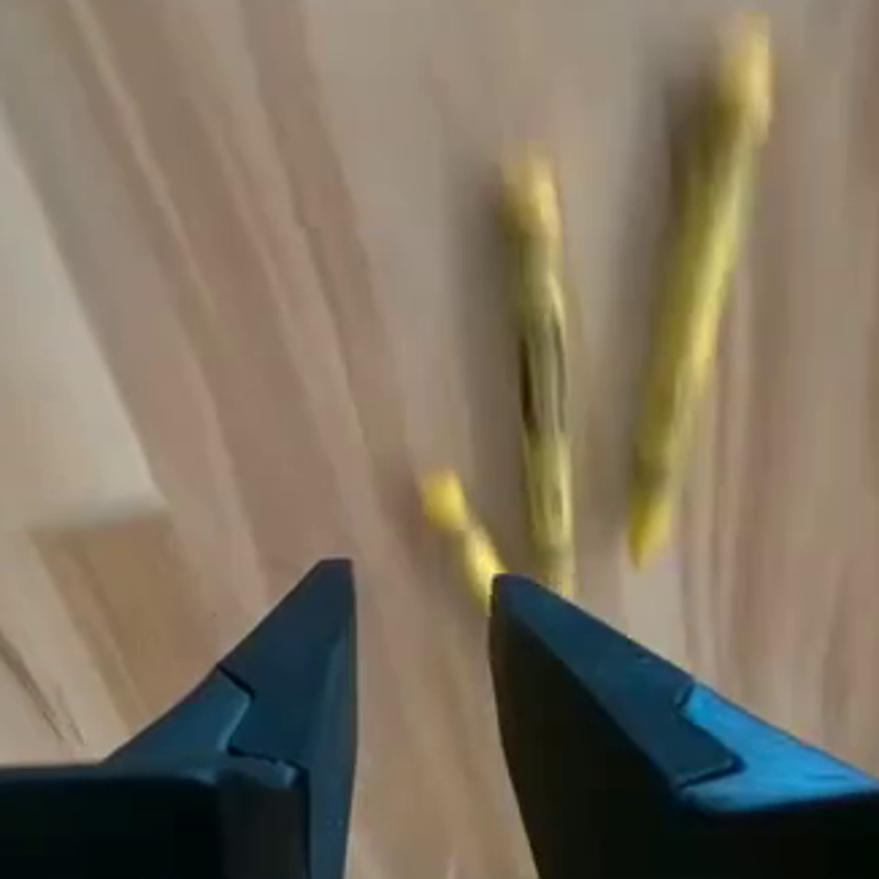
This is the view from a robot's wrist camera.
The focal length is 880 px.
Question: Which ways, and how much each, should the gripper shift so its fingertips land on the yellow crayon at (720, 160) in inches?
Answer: right: 1.9, up: 2.0 and forward: 2.1

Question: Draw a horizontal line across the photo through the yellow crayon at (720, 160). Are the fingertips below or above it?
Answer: below

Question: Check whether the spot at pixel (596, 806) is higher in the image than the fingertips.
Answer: no

